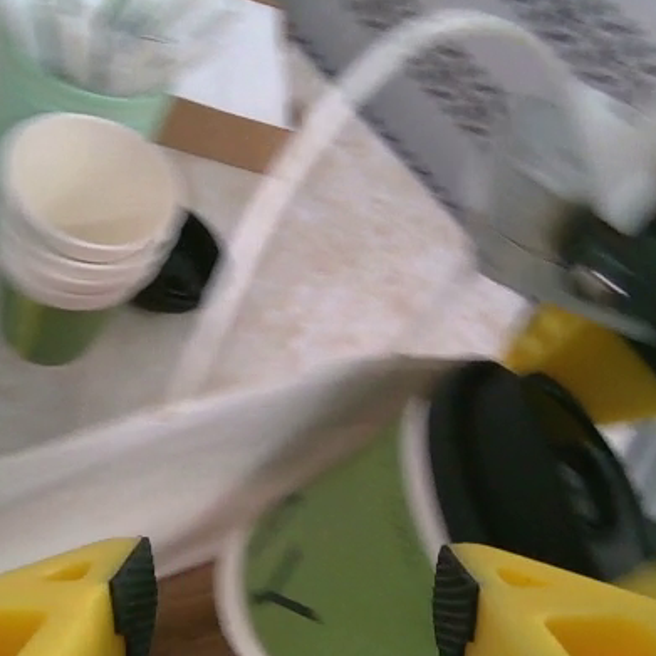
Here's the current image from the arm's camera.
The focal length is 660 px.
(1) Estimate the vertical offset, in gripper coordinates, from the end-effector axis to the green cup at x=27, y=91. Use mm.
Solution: 33 millimeters up.
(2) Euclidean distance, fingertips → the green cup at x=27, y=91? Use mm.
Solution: 348 millimeters.
